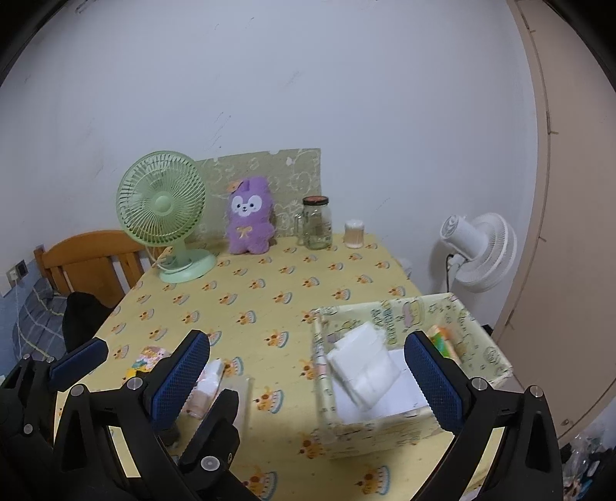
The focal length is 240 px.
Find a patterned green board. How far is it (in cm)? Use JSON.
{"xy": [293, 174], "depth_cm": 69.0}
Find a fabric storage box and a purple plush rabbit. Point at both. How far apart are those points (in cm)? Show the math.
Fabric storage box: pixel (400, 436), depth ≈ 16.4 cm
Purple plush rabbit: pixel (248, 222), depth ≈ 63.6 cm
Gap across the image ≈ 37.0 cm
Depth gap = 63.6 − 16.4 = 47.2 cm
Distance = √(gap across the image² + depth gap²) = √(37.0² + 47.2²) = 60.0 cm
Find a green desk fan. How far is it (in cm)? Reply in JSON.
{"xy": [162, 216], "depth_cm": 43.1}
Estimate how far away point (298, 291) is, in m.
0.49
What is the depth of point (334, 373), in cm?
26.2
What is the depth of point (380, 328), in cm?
27.6
